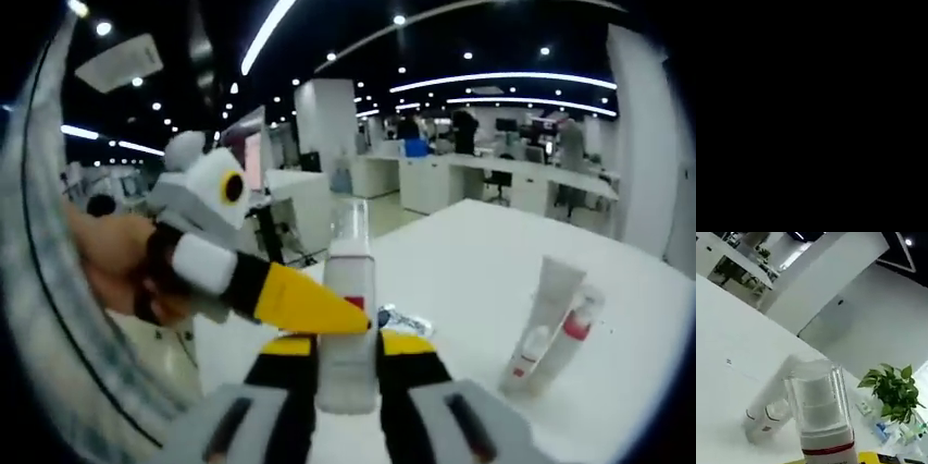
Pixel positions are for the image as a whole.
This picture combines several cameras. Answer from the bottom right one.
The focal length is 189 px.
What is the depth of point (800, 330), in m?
3.02
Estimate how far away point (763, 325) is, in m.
0.85
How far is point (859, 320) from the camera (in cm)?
316.1
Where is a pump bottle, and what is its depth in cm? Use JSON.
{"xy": [822, 434], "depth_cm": 8.7}
